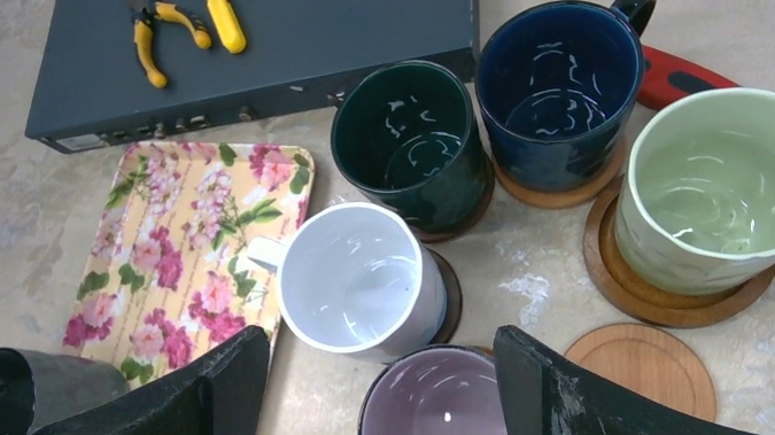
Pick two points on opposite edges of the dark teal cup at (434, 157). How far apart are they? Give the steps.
Real size ~ 11.8 cm
Opposite edges: (356, 87), (487, 204)
Apparent size = sqrt((487 - 356)**2 + (204 - 87)**2) = 176 px
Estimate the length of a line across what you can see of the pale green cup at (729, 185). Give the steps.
Real size ~ 8.9 cm
Opposite edges: (683, 99), (772, 264)
Apparent size = sqrt((772 - 683)**2 + (264 - 99)**2) = 187 px
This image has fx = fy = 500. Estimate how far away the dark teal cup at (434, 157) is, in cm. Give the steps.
Depth = focal length * real size / apparent size = 500 * 11.8 / 176 = 33.5 cm
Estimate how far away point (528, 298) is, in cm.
34.1
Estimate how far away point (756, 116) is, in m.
0.242
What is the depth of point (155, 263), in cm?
44.7
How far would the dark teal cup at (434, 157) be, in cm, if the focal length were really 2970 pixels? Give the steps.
Depth = focal length * real size / apparent size = 2970 * 11.8 / 176 = 199.1 cm
